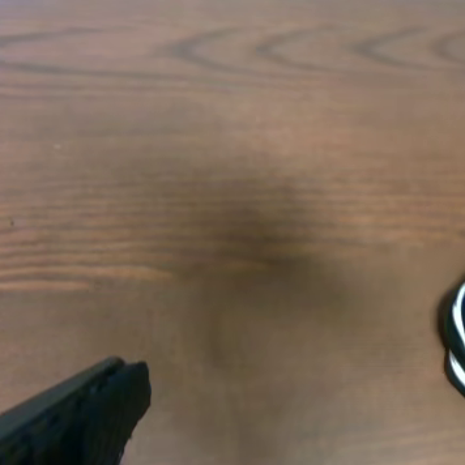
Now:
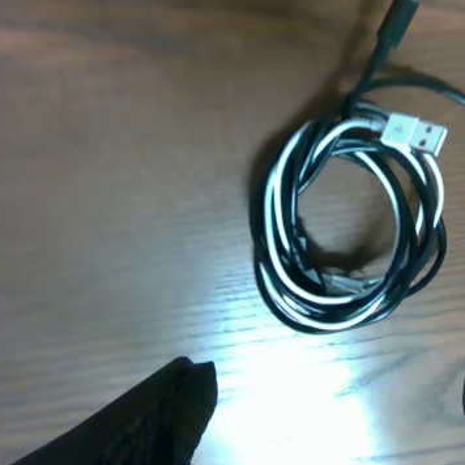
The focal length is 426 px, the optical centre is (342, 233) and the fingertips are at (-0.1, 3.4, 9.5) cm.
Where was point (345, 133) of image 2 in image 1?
out of view
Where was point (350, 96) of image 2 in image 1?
out of view
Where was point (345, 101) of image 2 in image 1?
out of view
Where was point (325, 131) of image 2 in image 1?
out of view
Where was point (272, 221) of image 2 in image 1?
[462, 329]
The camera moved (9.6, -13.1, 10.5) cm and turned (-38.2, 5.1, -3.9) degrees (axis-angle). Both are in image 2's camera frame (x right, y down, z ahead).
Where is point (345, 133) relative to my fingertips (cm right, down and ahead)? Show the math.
Match in image 1: out of view, so can't triangulate
Depth ≈ 21.0 cm
Right of the camera = (x − centre x) × depth ÷ focal length = (345 − 342) × 21.0 ÷ 426 = 0.1 cm
Down from the camera = (y − centre y) × depth ÷ focal length = (133 − 233) × 21.0 ÷ 426 = -4.9 cm
Offset = (right, down, depth) − fingertips = (0.1, -4.9, 21.0) − (-0.1, 3.4, 9.5) = (0.2, -8.3, 11.5) cm
Between the fingers? no
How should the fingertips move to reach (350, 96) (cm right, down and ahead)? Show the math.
Match in image 1: out of view, so can't triangulate
Depth ≈ 20.8 cm
Right of the camera = (x − centre x) × depth ÷ focal length = (350 − 342) × 20.8 ÷ 426 = 0.4 cm
Down from the camera = (y − centre y) × depth ÷ focal length = (96 − 233) × 20.8 ÷ 426 = -6.7 cm
Offset = (right, down, depth) − fingertips = (0.4, -6.7, 20.8) − (-0.1, 3.4, 9.5) = (0.5, -10.1, 11.3) cm
Between the fingers? no
